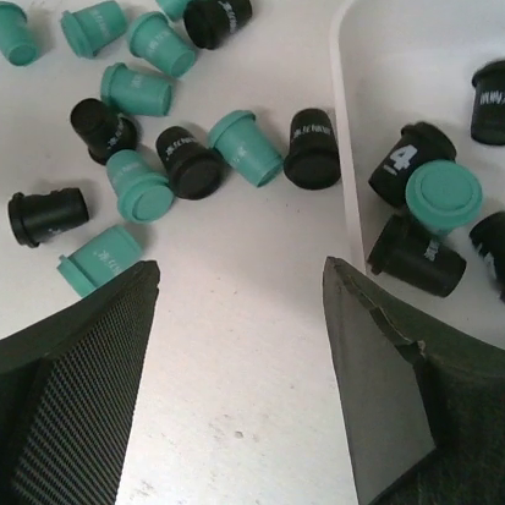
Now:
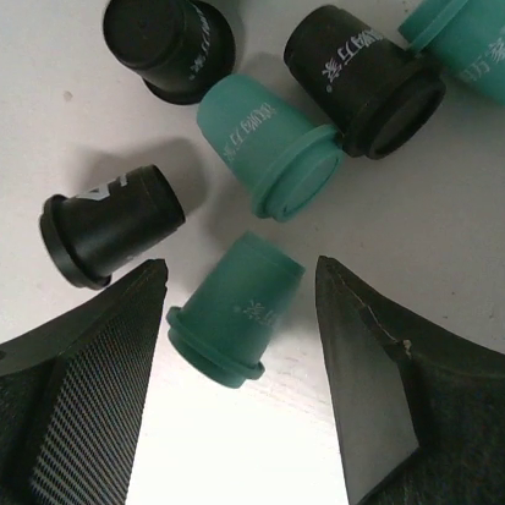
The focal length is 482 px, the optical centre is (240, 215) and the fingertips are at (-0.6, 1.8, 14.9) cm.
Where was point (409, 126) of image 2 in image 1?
[208, 186]
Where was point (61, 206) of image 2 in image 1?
[21, 197]
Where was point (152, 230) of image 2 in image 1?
[70, 220]
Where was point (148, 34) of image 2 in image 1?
[89, 120]
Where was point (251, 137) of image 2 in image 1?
[123, 174]
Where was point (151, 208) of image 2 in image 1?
[71, 208]
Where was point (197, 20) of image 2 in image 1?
[116, 120]
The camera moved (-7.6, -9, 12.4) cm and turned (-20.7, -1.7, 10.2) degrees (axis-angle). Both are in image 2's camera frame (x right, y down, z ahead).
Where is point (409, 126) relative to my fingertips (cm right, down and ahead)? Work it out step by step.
Match in image 1: (208, 186)
Lens distortion: small
Without the rotation = (208, 186) rotated by (20.7, 1.7, -10.2) degrees = (199, 6)
Shift in x = 199 - 409 = -210 px
Pixels from centre = 199 - 240 = -41 px
Depth = (focal length * move right - pixels from centre * move ahead) / shift = (482 * (-7.6) - (-41) * 12.4) / (-210) = (-3663.2 - (-508.4)) / (-210) = -3154.8 / (-210) = 15.0 cm
Right of the camera = (x - centre x) * depth / focal length = (409 - 240) * 15.0 / 482 = 5.3 cm
Down from the camera = (y - centre y) * depth / focal length = (126 - 215) * 15.0 / 482 = -2.8 cm
From the fingertips = (right, down, depth) - fingertips = (5.3, -2.8, 15.0) - (-0.6, 1.8, 14.9) = (5.9, -4.6, 0.1) cm
Between the fingers? no
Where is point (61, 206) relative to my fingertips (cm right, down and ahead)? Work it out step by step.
Match in image 1: (21, 197)
Lens distortion: small
Without the rotation = (21, 197) rotated by (20.7, 1.7, -10.2) degrees = (8, 57)
Shift in y = 57 - 206 = -149 px
Pixels from centre = 57 - 215 = -158 px
Depth = (focal length * move down - pixels from centre * move ahead) / shift = (482 * (-9) - (-158) * 12.4) / (-149) = (-4338 - (-1959.2)) / (-149) = -2378.8 / (-149) = 16.0 cm
Right of the camera = (x - centre x) * depth / focal length = (61 - 240) * 16.0 / 482 = -5.9 cm
Down from the camera = (y - centre y) * depth / focal length = (206 - 215) * 16.0 / 482 = -0.3 cm
From the fingertips = (right, down, depth) - fingertips = (-5.9, -0.3, 16.0) - (-0.6, 1.8, 14.9) = (-5.3, -2.1, 1.1) cm
Between the fingers? no
